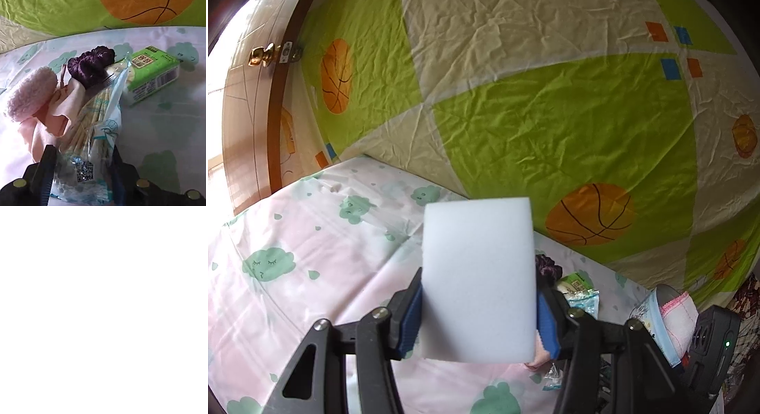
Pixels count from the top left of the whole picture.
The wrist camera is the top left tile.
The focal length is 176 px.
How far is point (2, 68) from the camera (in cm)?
37.8
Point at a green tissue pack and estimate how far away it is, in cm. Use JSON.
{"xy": [154, 71], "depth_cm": 15.3}
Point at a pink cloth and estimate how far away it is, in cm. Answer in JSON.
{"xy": [57, 116], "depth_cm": 16.0}
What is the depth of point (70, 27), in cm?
30.4
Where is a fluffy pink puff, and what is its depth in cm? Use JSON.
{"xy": [32, 94], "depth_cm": 17.2}
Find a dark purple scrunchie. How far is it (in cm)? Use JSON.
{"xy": [92, 65], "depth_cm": 18.3}
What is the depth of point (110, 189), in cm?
9.1
